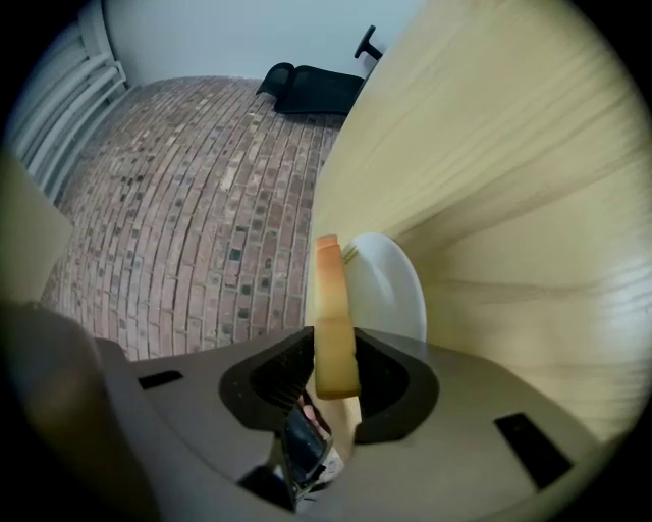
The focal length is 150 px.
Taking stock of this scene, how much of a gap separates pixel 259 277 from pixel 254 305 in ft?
0.337

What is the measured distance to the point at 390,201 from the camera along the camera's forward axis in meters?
0.130

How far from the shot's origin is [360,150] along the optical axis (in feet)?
0.658

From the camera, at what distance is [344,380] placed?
0.074 metres

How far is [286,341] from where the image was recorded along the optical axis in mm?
80

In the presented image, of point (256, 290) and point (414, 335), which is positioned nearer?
point (414, 335)

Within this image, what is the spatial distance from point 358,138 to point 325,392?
12.05 inches

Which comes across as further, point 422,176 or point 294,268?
point 294,268

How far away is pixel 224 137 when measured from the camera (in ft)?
1.866

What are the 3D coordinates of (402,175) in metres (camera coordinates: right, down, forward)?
(0.064, -0.070, 0.116)

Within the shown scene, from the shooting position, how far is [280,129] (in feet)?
2.246

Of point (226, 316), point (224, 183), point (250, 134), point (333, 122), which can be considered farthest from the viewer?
point (333, 122)

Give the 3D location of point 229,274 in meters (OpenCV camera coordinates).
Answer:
(-0.356, 0.064, 0.502)

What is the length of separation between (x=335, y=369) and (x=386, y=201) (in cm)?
14.0

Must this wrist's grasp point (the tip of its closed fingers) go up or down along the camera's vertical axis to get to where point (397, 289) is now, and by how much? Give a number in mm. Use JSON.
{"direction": "up", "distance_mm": 28}

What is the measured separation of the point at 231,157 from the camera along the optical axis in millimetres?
570

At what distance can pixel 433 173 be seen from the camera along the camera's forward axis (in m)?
0.087

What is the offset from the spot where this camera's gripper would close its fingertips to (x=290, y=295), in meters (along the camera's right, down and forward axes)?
(-0.135, 0.092, 0.464)

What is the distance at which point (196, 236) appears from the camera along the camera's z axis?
1.559 feet

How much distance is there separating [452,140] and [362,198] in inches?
4.67

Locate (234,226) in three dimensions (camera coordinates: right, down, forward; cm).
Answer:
(-35.9, -11.7, 53.6)

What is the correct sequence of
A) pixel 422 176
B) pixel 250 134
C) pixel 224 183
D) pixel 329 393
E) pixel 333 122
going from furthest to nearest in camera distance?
pixel 333 122
pixel 250 134
pixel 224 183
pixel 422 176
pixel 329 393

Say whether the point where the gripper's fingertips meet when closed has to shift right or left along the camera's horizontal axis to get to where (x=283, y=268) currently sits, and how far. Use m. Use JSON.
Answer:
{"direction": "left", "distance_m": 0.163}

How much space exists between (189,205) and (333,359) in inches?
28.91

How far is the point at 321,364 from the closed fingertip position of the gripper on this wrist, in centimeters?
2.8

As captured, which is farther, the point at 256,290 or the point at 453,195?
the point at 256,290

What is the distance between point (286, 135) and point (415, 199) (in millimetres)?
901
